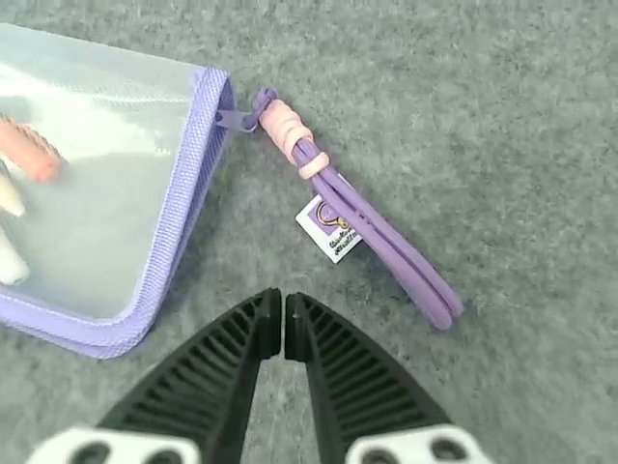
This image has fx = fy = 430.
Query: what depth is the white tag at <333, 233> at
I need it in inches.
Result: Maybe 8 inches.
Query: Say how far the white tag at <333, 233> is from the surface at <396, 314>. I need it in inches.
Result: Roughly 2 inches in a straight line.
Query: what is distance of the surface at <316, 191> to the camera
I need it in inches.
Result: Around 8 inches.
Query: The surface at <487, 79> or the surface at <396, 314>: which one is nearer the camera?
Result: The surface at <396, 314> is the nearer one.
Query: Compute the depth of the surface at <20, 215> in camera coordinates. I need it in inches.
Result: About 8 inches from the camera.
Query: Estimate depth: the surface at <519, 242>. I need it in inches.
Result: Maybe 8 inches.
Query: From where this photo was taken, how far away is the surface at <197, 35>? I need it in inches.
Result: Maybe 9 inches.
